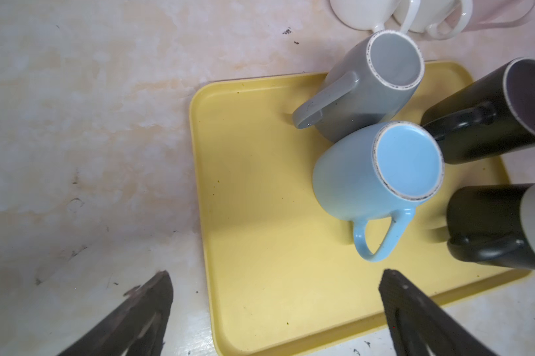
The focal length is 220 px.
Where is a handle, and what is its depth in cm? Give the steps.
Pixel: (307, 115)
Edges: (294, 124), (357, 77)
Size in pixels = sqrt((357 - 294)^2 + (124 - 77)^2) = 79 px
Real size: about 7.2 cm
Depth = focal length * real size / size in pixels = 220 * 7.2 / 79 = 20.1 cm
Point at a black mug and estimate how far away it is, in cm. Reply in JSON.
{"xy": [514, 111], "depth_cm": 19.4}
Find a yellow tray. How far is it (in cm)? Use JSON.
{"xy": [294, 292], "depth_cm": 22.6}
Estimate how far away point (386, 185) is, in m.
0.15
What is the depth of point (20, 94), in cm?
22.6
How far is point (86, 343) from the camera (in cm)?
6.2
